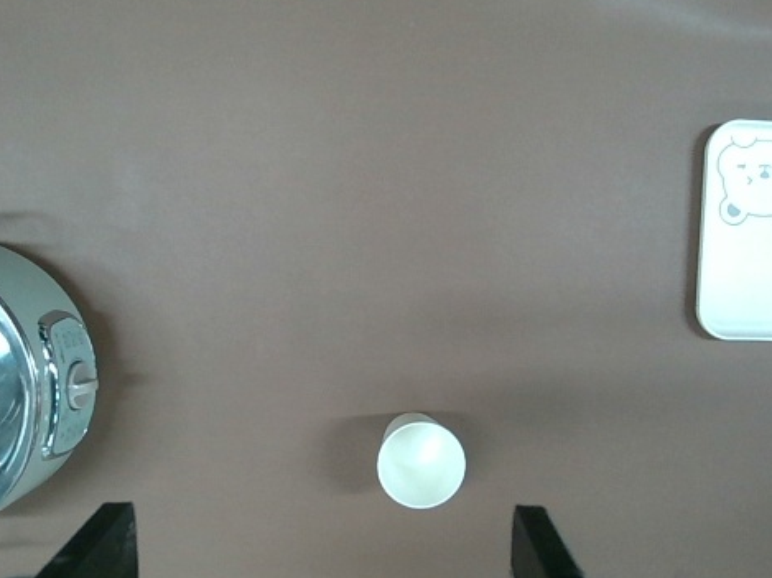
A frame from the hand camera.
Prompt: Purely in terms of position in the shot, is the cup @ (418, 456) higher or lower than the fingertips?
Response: Higher.

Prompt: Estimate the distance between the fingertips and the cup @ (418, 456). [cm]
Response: About 41.8cm.

